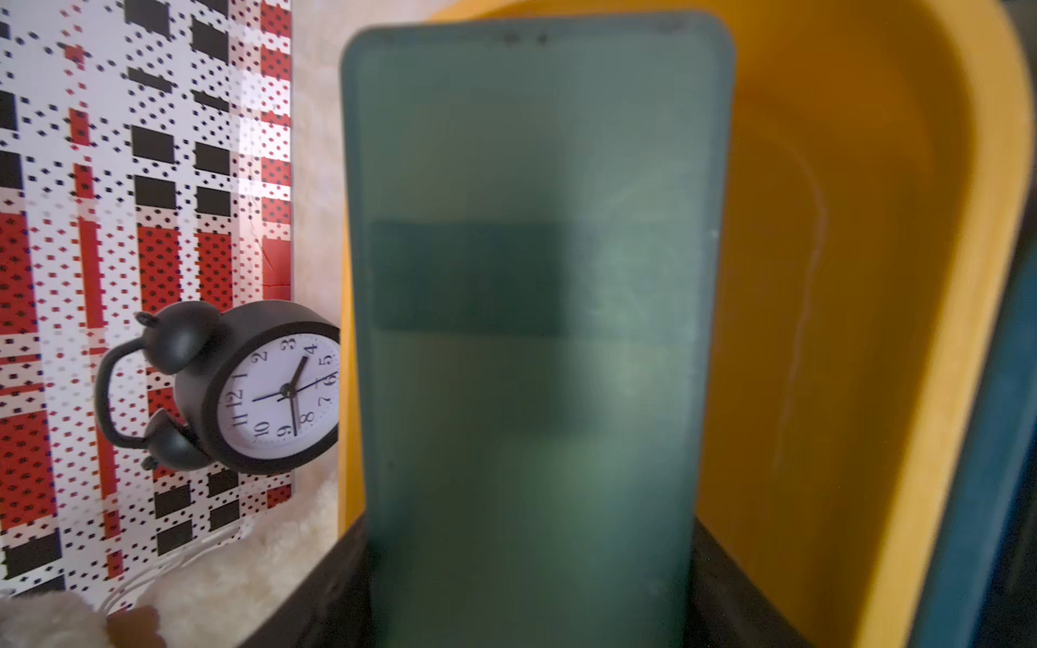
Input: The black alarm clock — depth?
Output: 19.4 cm
